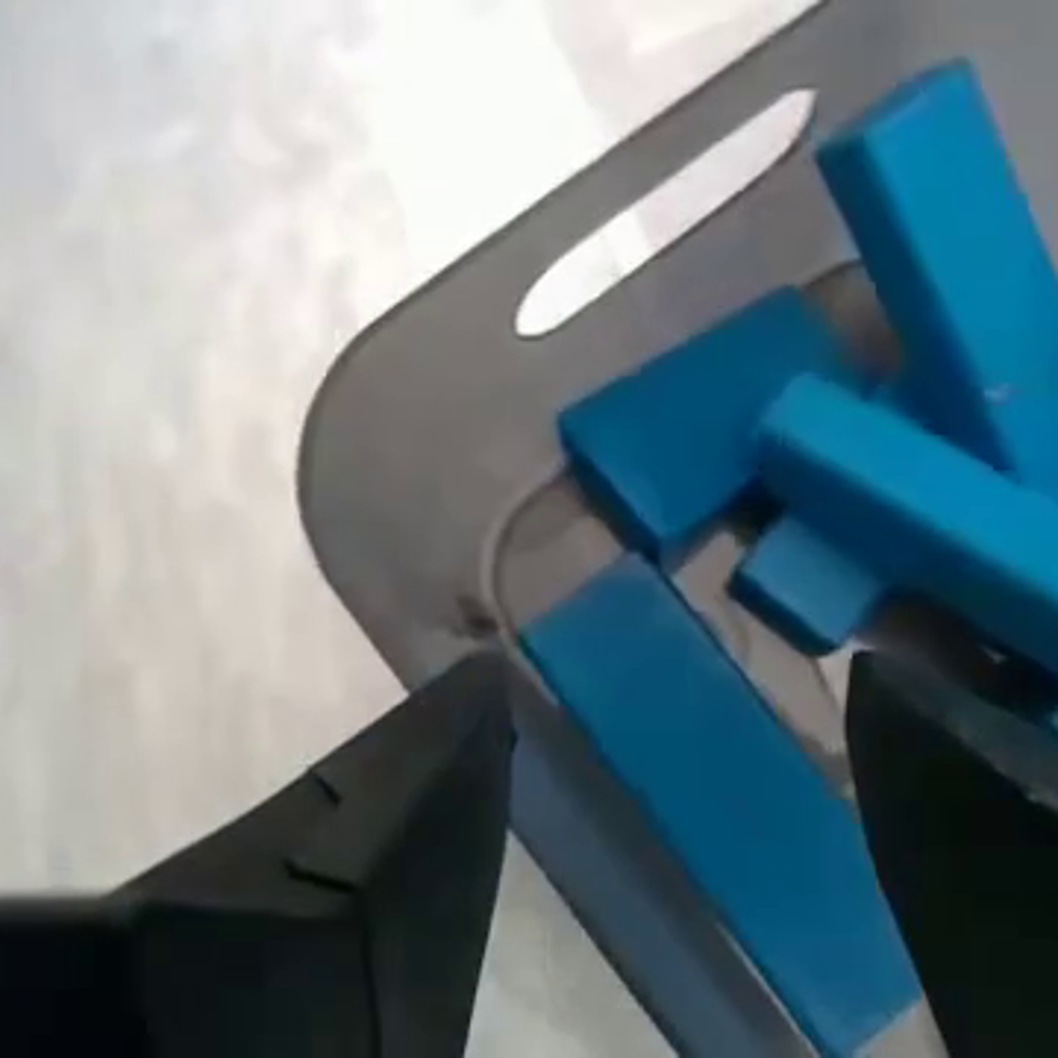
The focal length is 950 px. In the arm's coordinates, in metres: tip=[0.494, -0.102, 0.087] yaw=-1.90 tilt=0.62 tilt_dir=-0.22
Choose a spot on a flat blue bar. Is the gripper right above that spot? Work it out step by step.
Flat blue bar: pixel (668, 721)
Spot straight below the gripper: (679, 723)
Gap right in the picture ≈ -0.001 m
Gap up in the picture ≈ 0.001 m
Picture right, in the arm's axes = (cos(yaw), sin(yaw)) = (cos(-1.90), sin(-1.90)) = (-0.323, -0.946)
Picture up, in the arm's axes = (-sin(yaw), cos(yaw)) = (0.946, -0.323)
Move = gap right × picture right + gap up × picture up = -0.001 × (-0.323, -0.946) + 0.001 × (0.946, -0.323) = (0.001, 0.001) m
Target = tip + move = (0.494, -0.102) + (0.001, 0.001) = (0.495, -0.101) m
Distance to move = √(0.001² + 0.001²) = 0.001 m
Lined up (within 0.02 m)? 0.001 < 0.02, so yes
